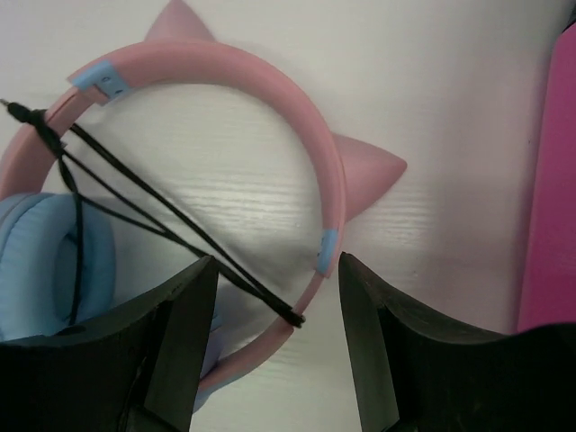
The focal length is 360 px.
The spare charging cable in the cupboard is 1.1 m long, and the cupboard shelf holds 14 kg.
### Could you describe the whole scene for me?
A pair of pink headphones with cat-ear shapes and blue cushions lies on a pale surface, with a black cord or strap stretched across it. Two dark gripper fingers reach in from the bottom of the view. A bright pink object is partly visible along the right edge.

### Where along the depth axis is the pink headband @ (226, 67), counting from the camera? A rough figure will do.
191 millimeters

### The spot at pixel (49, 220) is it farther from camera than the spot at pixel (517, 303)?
no

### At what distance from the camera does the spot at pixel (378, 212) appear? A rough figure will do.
209 millimeters

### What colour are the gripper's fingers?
Black or very dark grey

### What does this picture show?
It shows a dark two-fingered gripper over pink and blue cat-ear headphones on a pale surface, with a bright pink object at the right edge.

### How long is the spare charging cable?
1.1 m

